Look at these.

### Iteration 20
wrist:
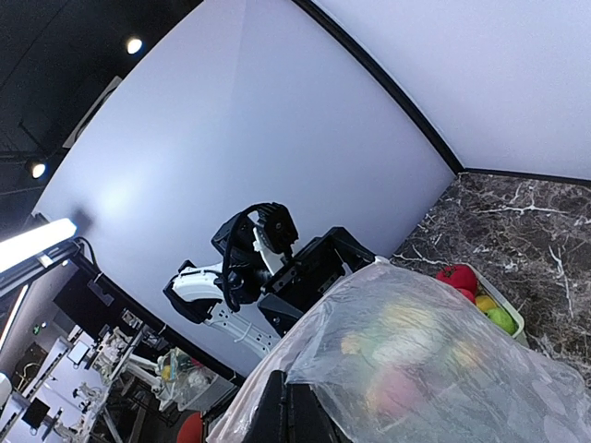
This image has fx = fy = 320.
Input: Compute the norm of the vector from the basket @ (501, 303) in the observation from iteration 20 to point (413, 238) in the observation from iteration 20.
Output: 48.4 cm

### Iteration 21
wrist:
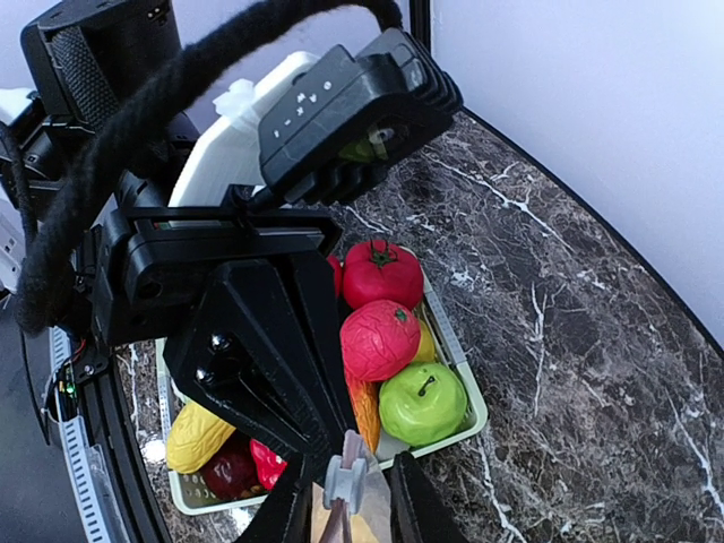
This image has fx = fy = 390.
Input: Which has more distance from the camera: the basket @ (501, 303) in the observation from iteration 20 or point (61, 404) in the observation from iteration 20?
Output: point (61, 404) in the observation from iteration 20
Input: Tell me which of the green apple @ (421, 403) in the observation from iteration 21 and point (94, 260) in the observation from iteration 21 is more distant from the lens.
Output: point (94, 260) in the observation from iteration 21
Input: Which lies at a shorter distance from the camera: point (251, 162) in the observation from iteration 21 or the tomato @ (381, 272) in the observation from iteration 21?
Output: point (251, 162) in the observation from iteration 21
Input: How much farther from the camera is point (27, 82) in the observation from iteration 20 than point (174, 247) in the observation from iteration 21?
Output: 197.5 cm
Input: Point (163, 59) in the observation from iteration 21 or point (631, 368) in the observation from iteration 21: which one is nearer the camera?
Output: point (163, 59) in the observation from iteration 21
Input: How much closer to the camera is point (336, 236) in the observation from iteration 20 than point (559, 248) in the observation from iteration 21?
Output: 11.0 cm
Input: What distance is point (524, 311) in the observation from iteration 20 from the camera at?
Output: 43.6 cm
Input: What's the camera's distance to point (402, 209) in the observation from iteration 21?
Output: 54.8 cm
